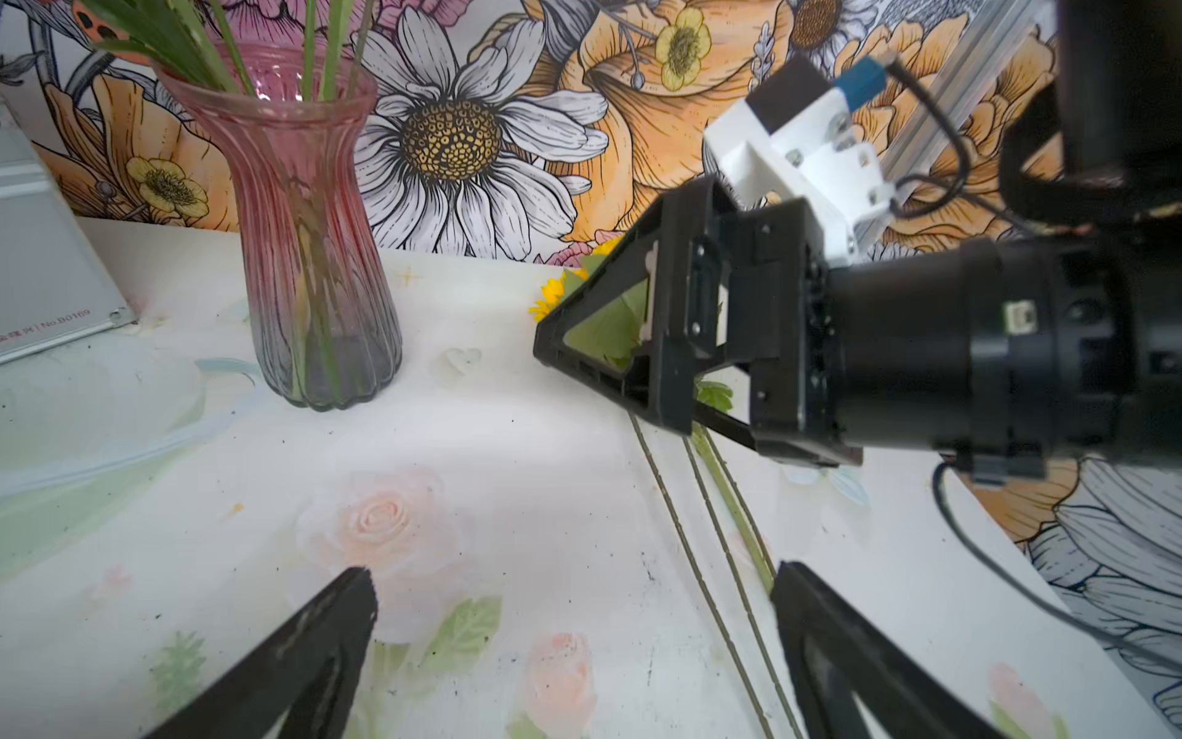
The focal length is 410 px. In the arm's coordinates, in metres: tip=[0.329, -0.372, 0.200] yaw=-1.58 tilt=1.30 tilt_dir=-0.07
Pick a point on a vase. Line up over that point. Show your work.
Vase: pixel (326, 332)
Where the gripper would land: (505, 730)
Offset right in the image ≈ -0.152 m
Offset up in the image ≈ 0.184 m
Image right, in the arm's axes = (cos(yaw), sin(yaw)) = (cos(-1.58), sin(-1.58)) = (-0.009, -1.000)
Image up, in the arm's axes = (-sin(yaw), cos(yaw)) = (1.000, -0.009)
Move = offset right × image right + offset up × image up = -0.152 × (-0.009, -1.000) + 0.184 × (1.000, -0.009) = (0.185, 0.150) m
Goal = tip + move = (0.329, -0.372) + (0.185, 0.150) = (0.514, -0.222) m
Length of the move = √(0.185² + 0.150²) = 0.238 m
Lined up to begin with (within 0.02 m)? 0.238 ≥ 0.02, so no
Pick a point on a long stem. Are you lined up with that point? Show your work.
Long stem: pixel (691, 558)
Where the gripper would land: (505, 730)
Offset right in the image ≈ 0.127 m
Offset up in the image ≈ 0.097 m
Image right, in the arm's axes = (cos(yaw), sin(yaw)) = (cos(-1.58), sin(-1.58)) = (-0.009, -1.000)
Image up, in the arm's axes = (-sin(yaw), cos(yaw)) = (1.000, -0.009)
Move = offset right × image right + offset up × image up = 0.127 × (-0.009, -1.000) + 0.097 × (1.000, -0.009) = (0.096, -0.128) m
Goal = tip + move = (0.329, -0.372) + (0.096, -0.128) = (0.425, -0.500) m
Length of the move = √(0.096² + (-0.128)²) = 0.160 m
Lined up (within 0.02 m)? 0.160 ≥ 0.02, so no
